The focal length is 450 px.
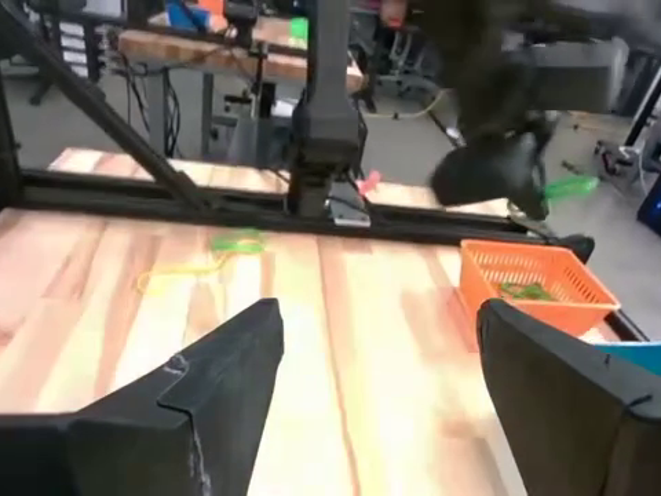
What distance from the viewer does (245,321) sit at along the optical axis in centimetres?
9.0

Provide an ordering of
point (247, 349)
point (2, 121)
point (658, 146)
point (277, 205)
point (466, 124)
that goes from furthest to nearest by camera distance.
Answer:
point (658, 146) → point (277, 205) → point (2, 121) → point (466, 124) → point (247, 349)

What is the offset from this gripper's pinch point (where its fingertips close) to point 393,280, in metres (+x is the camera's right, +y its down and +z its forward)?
(0.062, 0.021, 0.432)

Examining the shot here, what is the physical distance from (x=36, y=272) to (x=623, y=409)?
0.516 meters

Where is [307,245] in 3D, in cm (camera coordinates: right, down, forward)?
(-2.9, -0.3, 57.5)

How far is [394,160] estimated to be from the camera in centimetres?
313.0

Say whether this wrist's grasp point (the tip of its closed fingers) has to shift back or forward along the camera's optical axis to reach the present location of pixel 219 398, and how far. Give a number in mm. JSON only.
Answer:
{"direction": "back", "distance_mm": 43}

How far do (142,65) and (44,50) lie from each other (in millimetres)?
1156

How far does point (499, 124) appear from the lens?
0.312 metres

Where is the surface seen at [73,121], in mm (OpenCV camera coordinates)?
(-1560, -767, 2744)

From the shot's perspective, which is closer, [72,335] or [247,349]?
[247,349]

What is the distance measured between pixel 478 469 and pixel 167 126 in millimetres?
1523

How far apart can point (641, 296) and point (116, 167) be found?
2519mm

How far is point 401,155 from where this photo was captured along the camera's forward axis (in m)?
3.258

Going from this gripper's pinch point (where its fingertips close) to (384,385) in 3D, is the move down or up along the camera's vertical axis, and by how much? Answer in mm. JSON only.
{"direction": "down", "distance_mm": 106}

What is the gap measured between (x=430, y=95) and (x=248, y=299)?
437.1cm

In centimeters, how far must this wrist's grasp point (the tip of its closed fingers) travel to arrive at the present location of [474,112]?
25.3

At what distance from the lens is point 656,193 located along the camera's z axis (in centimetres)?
295.8

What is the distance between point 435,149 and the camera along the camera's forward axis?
136.91 inches

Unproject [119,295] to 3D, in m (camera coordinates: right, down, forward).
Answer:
(-0.208, 0.047, 0.446)

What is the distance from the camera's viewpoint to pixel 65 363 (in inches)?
14.58

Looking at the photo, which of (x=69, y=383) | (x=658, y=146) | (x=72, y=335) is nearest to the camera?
(x=69, y=383)

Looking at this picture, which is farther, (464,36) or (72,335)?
(72,335)

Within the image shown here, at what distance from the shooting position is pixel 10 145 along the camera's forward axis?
503mm

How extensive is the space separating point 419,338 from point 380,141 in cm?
310.8

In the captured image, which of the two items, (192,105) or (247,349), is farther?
(192,105)

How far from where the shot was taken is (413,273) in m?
0.563
